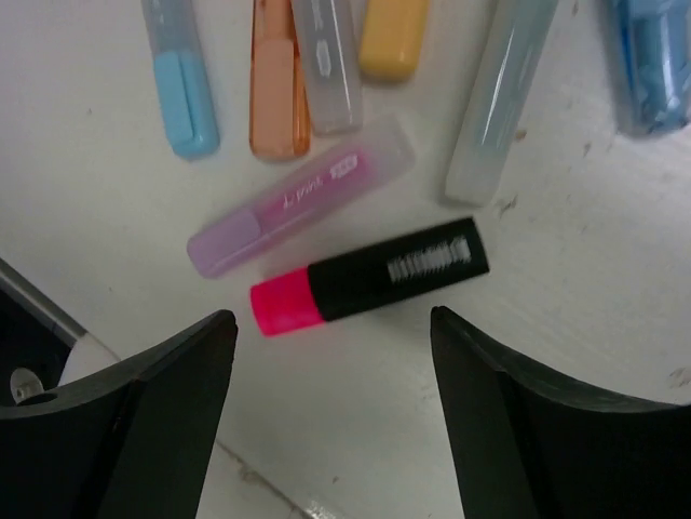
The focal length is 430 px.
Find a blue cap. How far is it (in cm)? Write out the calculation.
Pixel: (178, 69)
Opposite edges: (176, 50), (196, 157)
Apparent span = √((196 - 176)² + (157 - 50)²) = 109 px
Actual span ≈ 4.7 cm
Distance = focal length × actual span / apparent span = 430 × 4.7 / 109 = 18.5 cm
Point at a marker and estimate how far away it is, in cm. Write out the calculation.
Pixel: (363, 280)
Opposite edges: (254, 312), (482, 244)
Apparent span = √((482 - 254)² + (312 - 244)²) = 238 px
Actual span ≈ 10.1 cm
Distance = focal length × actual span / apparent span = 430 × 10.1 / 238 = 18.2 cm
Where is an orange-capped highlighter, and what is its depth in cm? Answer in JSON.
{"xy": [279, 116], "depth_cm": 17.9}
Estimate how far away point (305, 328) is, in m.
0.19
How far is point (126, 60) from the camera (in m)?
0.21
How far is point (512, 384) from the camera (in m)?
0.08
